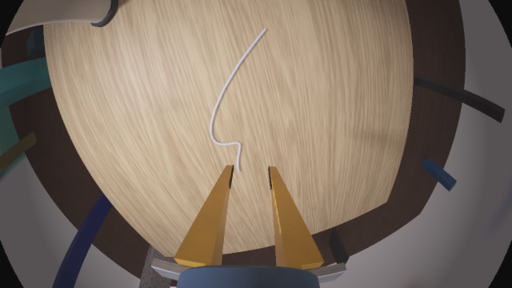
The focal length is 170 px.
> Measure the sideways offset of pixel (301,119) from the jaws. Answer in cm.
The side-to-side move that centers the gripper on pixel (301,119) is 11.4 cm to the right.
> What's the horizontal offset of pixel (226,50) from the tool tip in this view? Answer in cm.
With respect to the gripper tips, the lateral displacement of pixel (226,50) is 5.4 cm to the left.
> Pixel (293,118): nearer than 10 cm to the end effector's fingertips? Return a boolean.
false
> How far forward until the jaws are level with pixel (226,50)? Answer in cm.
Measured along the approach axis, the fingertips are short of pixel (226,50) by 21.9 cm.
